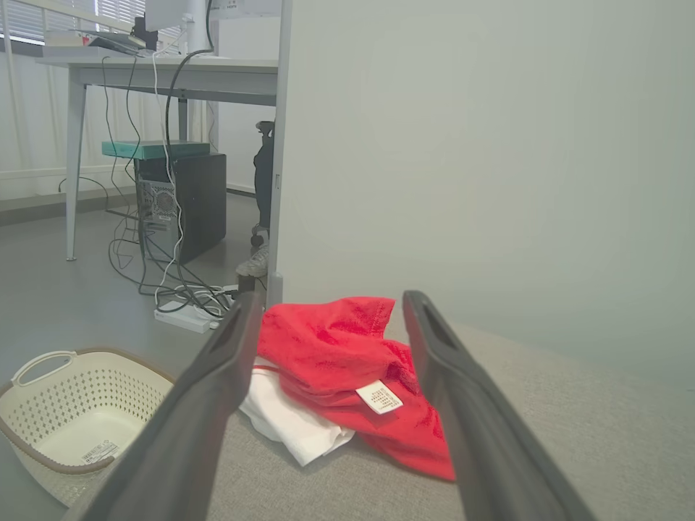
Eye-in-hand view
Q: Could you estimate how far the surface at (53, 327) is from the camera? Roughly is fine.
A: roughly 42 inches
Q: the surface at (90, 329) further from lens than the surface at (360, 58)
A: yes
Q: Camera distance of the surface at (601, 472)? Roughly is fine.
A: roughly 11 inches
Q: The surface at (110, 310) vs the surface at (509, 196): is the first one farther from the camera?
A: yes
Q: How much distance separates the camera from the surface at (559, 197)? Roughly is fine.
A: roughly 27 inches
